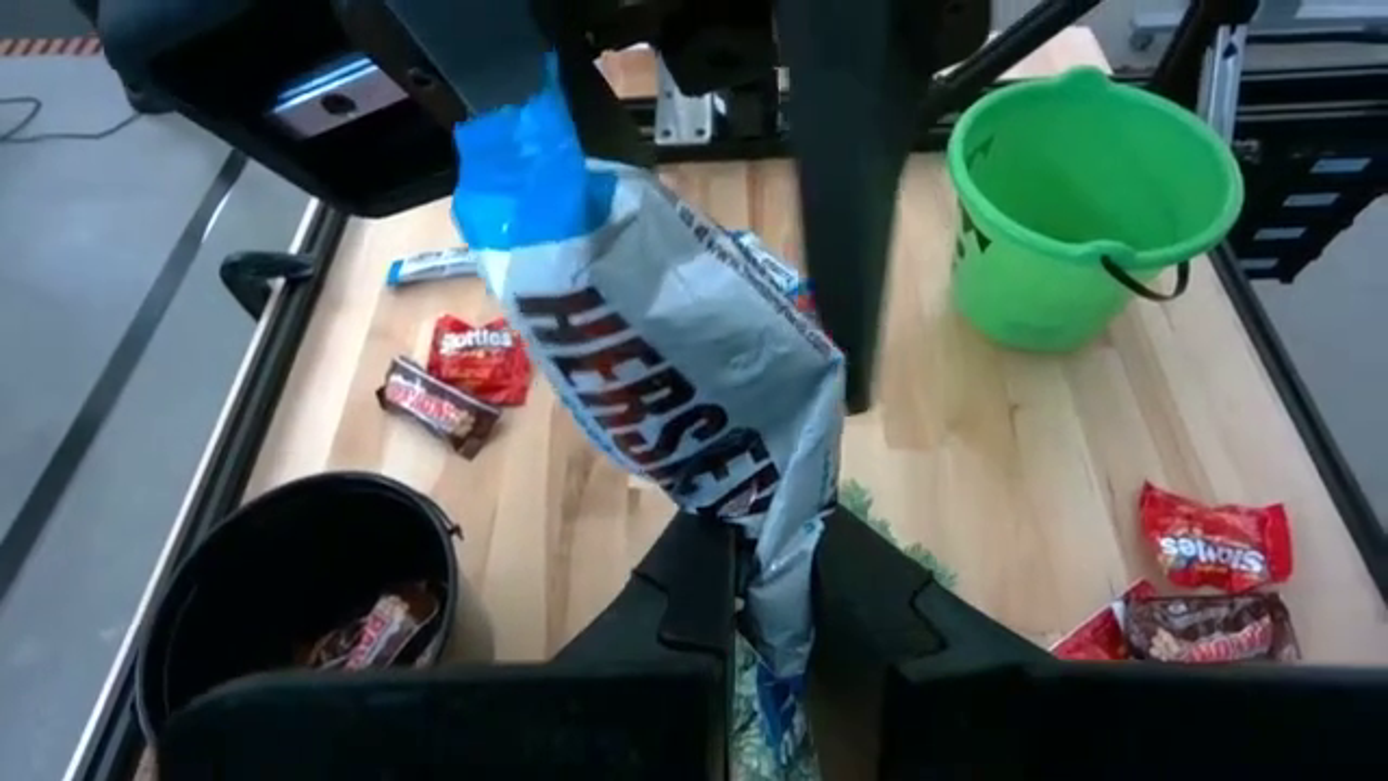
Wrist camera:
Q: Measured lengthwise in real life, which is shorter, the red wrapper at 1222,545 or the green bucket at 1091,170?
A: the red wrapper
Q: In comparison with the green bucket at 1091,170, is the black bucket at 343,534 positioned left or right in the photo?
A: left
Q: I need the black bucket at 343,534 at the red wrapper at 1222,545. Do I move it left or right in the picture?
A: right
